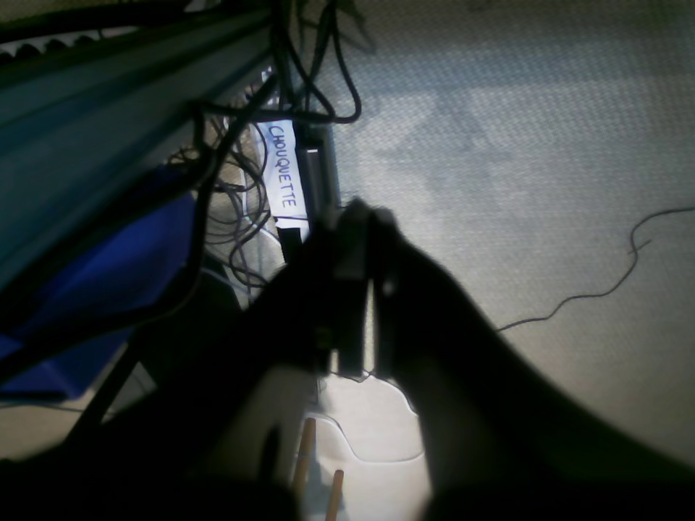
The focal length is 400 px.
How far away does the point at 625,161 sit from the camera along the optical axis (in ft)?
1.855

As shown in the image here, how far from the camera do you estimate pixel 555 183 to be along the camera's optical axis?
589mm

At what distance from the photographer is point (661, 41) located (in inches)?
19.16

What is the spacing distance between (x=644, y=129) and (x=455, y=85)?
0.913 ft

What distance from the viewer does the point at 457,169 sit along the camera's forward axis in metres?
0.586

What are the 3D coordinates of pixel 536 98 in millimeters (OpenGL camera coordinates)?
(259, 220, -531)

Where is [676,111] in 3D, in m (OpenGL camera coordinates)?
(0.453, 0.204, -0.526)

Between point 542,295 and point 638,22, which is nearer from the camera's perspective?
point 638,22

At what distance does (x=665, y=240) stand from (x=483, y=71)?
0.417m

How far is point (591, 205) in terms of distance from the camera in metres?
0.606

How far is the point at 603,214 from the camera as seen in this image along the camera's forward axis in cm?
61.2

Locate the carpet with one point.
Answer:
(549, 181)

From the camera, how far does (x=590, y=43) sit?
19.46 inches

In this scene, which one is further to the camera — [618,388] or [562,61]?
[618,388]

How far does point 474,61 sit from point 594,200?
0.941 ft

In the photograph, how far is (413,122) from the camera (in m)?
0.555

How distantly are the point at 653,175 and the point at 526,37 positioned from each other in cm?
28.8
